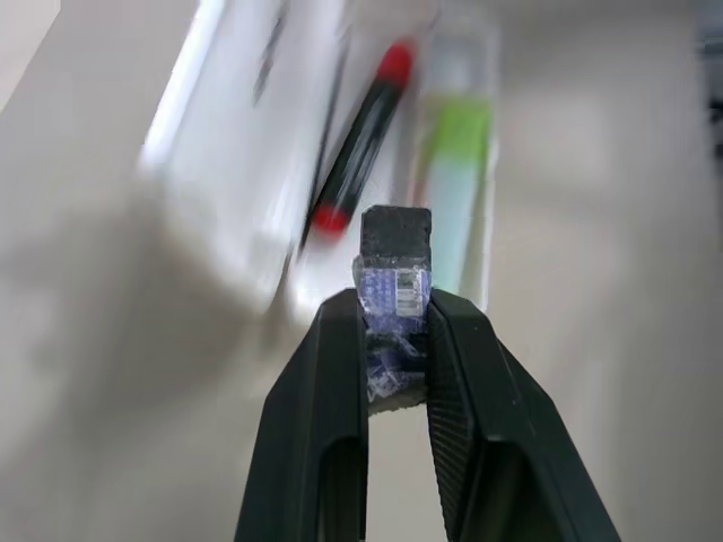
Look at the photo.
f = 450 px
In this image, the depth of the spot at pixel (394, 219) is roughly 9.8 centimeters.
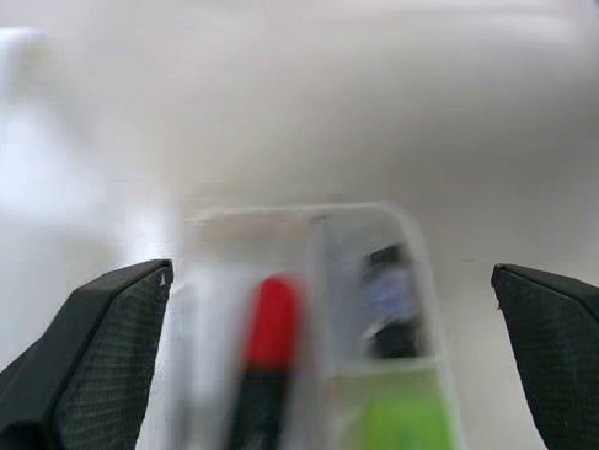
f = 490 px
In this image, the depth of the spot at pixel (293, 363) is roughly 17.2 centimeters.
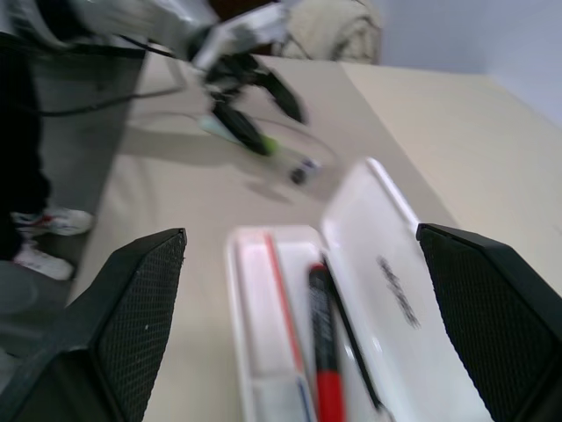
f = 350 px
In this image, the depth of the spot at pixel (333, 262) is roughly 31.1 centimeters.
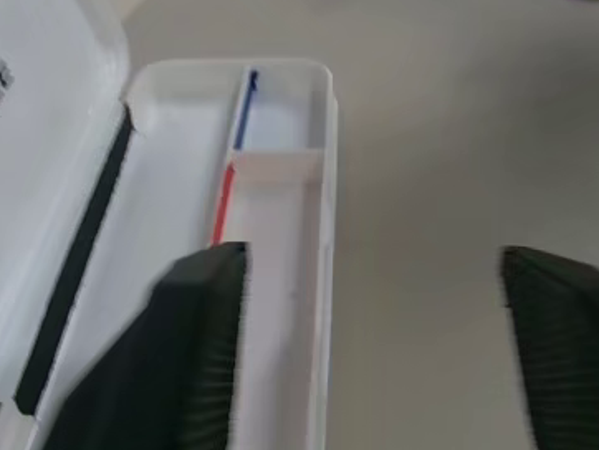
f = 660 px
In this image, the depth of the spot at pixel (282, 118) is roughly 31.4 centimeters.
